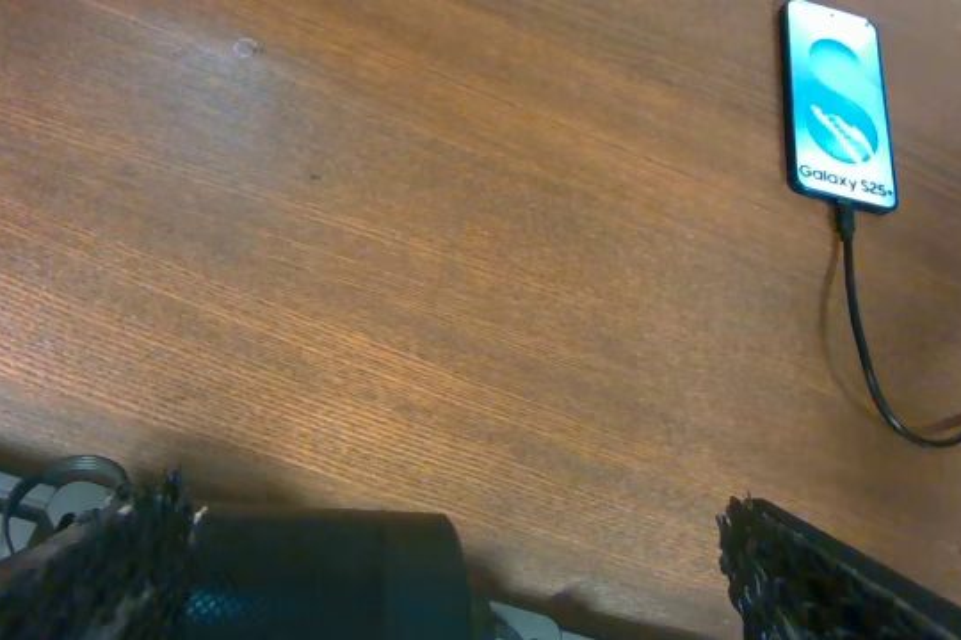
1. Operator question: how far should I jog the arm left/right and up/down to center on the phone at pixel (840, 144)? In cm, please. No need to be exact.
25 cm to the right, then 1 cm up.
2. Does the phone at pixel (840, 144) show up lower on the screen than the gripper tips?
No.
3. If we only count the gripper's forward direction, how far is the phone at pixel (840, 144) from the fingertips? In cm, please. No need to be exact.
32 cm.
